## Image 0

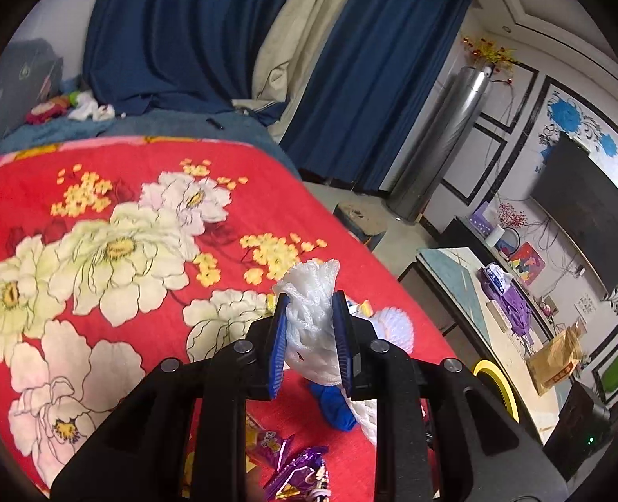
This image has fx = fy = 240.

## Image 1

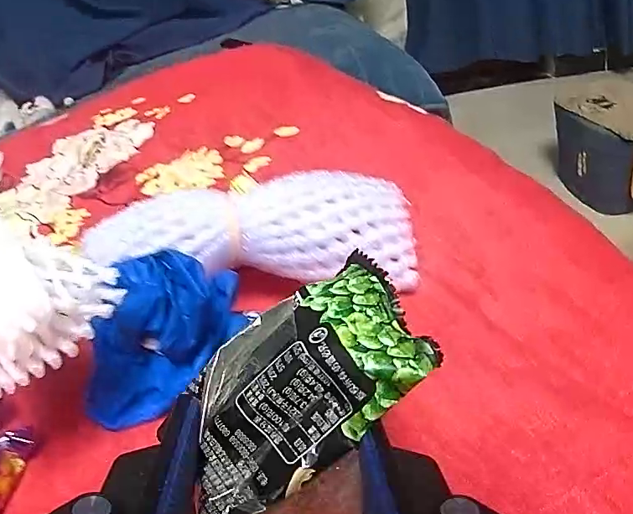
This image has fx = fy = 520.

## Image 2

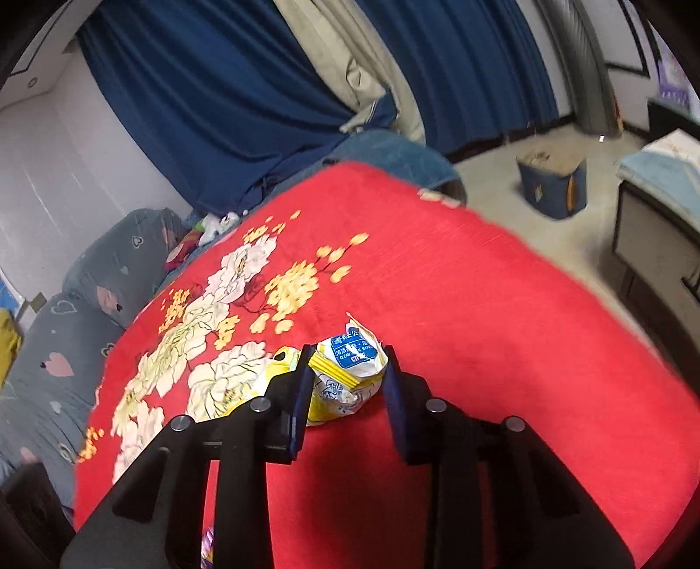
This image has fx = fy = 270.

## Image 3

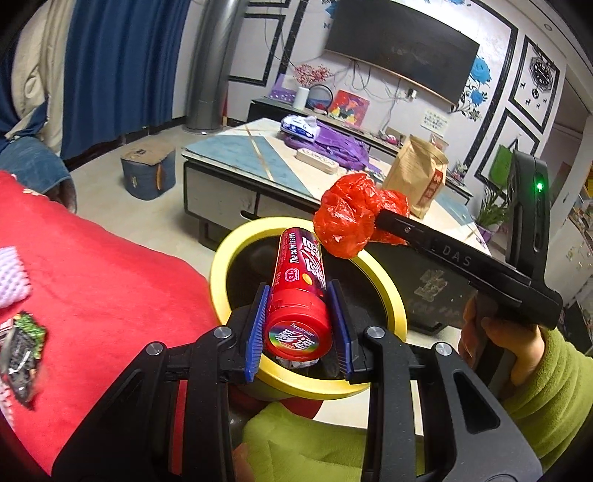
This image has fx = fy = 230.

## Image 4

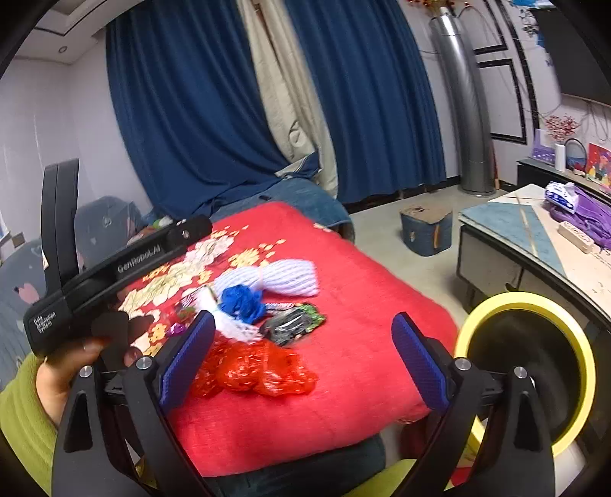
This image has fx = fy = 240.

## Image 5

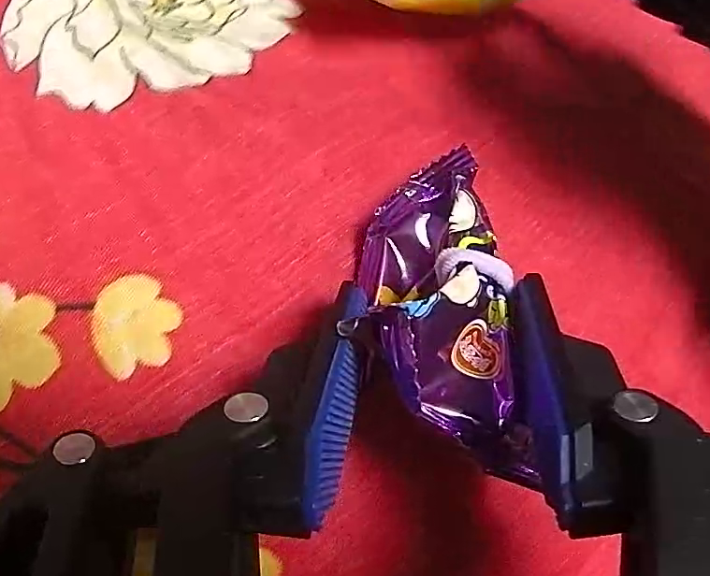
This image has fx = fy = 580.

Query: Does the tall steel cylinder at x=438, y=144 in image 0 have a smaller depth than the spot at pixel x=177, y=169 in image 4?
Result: No.
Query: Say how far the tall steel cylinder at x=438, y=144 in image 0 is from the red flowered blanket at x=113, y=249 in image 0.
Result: Approximately 239.9 cm.
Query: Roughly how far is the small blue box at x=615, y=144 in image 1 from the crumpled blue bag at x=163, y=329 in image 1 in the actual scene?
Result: Approximately 115.9 cm.
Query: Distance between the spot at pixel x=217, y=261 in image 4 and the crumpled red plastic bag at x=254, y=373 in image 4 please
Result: Approximately 36.5 cm.
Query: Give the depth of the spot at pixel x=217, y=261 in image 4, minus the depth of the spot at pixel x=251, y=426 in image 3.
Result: 28.6 cm.
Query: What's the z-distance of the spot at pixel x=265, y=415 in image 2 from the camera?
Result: Approximately 7.3 cm.
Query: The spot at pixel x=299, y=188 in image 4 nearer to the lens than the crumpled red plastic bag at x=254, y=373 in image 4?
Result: No.
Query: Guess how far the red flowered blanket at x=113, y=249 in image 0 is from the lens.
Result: Approximately 19.0 cm.
